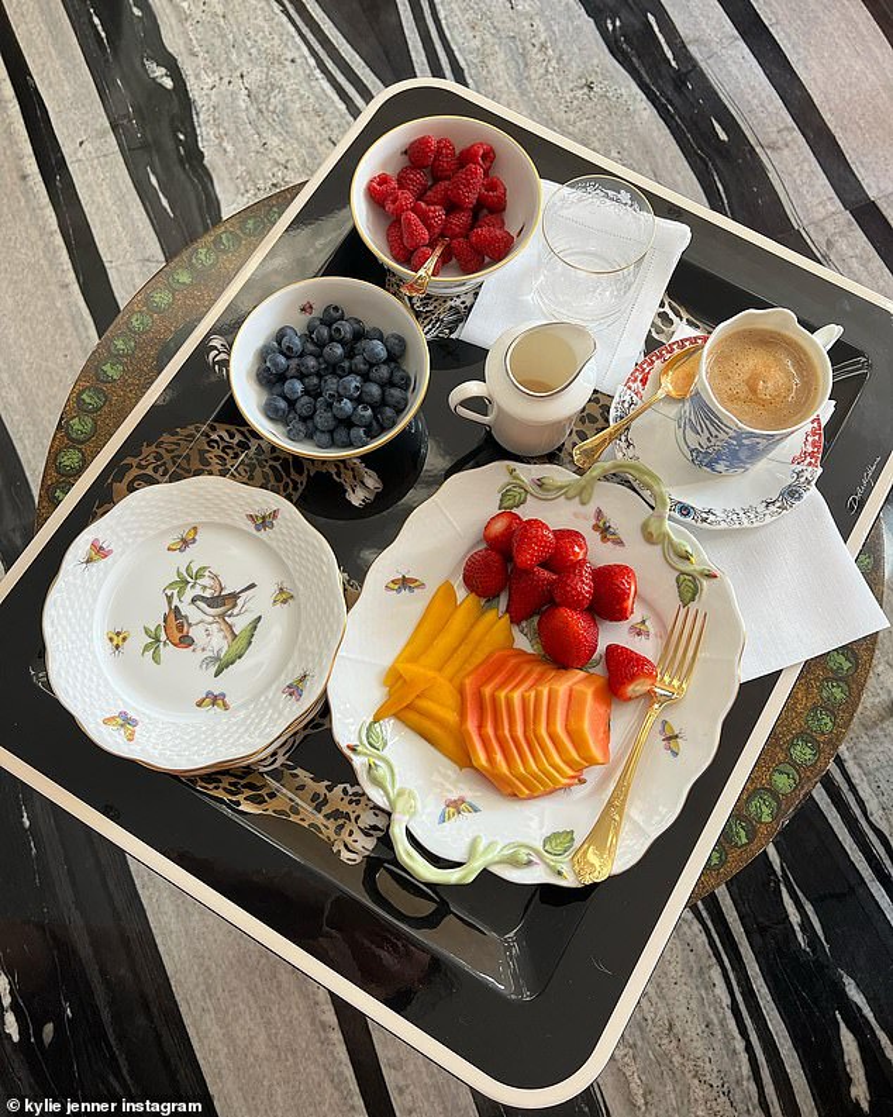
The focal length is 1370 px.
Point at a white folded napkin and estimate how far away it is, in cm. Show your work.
Location: (609, 340)
Edges: (468, 317), (665, 289)
Size in pixels = √((665 − 468)² + (317 − 289)²) = 199 px
True size ≈ 14.3 cm
Depth = focal length × true size ÷ size in pixels = 1370 × 14.3 ÷ 199 = 98.4 cm
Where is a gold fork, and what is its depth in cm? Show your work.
Location: (662, 696)
Edges: (583, 882), (696, 609)
Size in pixels = √((696 − 583)² + (882 − 609)²) = 295 px
True size ≈ 19.1 cm
Depth = focal length × true size ÷ size in pixels = 1370 × 19.1 ÷ 295 = 88.7 cm
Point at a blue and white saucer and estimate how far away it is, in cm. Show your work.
Location: (700, 483)
Edges: (616, 402), (793, 506)
Size in pixels = √((793 − 616)² + (506 − 402)²) = 205 px
True size ≈ 14.1 cm
Depth = focal length × true size ÷ size in pixels = 1370 × 14.1 ÷ 205 = 94.2 cm
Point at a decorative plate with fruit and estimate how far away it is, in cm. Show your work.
Location: (527, 669)
Edges: (426, 876), (628, 466)
Size in pixels = √((628 − 426)² + (876 − 466)²) = 457 px
True size ≈ 29.7 cm
Depth = focal length × true size ÷ size in pixels = 1370 × 29.7 ÷ 457 = 89.0 cm
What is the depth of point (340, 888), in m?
0.899
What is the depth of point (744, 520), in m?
0.927
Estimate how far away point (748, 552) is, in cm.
93.3
